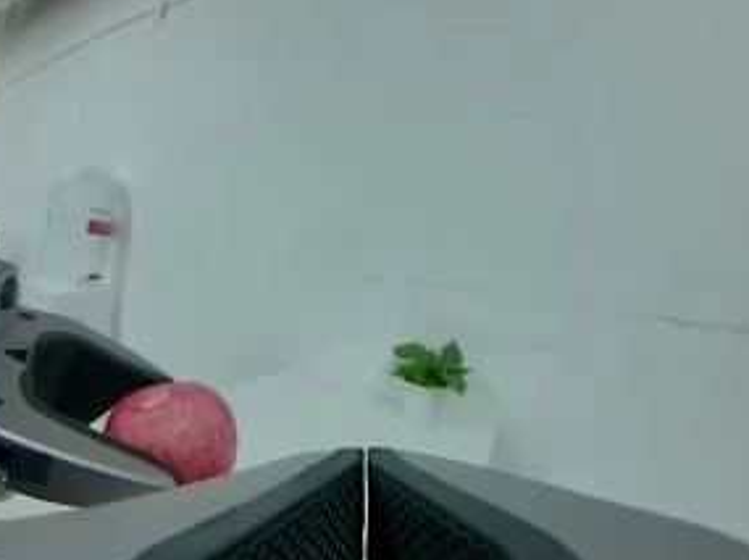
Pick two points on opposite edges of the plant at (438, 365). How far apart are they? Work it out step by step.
Real span ≈ 16.9 cm
Opposite edges: (396, 361), (472, 369)
Apparent span = sqrt((472 - 396)^2 + (369 - 361)^2) = 76 px
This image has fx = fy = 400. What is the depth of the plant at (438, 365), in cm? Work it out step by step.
Distance from the camera = focal length * real span / apparent span = 400 * 16.9 / 76 = 88.9 cm
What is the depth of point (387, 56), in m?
1.05
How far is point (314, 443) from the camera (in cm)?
69.3
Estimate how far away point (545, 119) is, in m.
0.89
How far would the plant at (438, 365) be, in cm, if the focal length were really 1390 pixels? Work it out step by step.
Distance from the camera = focal length * real span / apparent span = 1390 * 16.9 / 76 = 309.1 cm
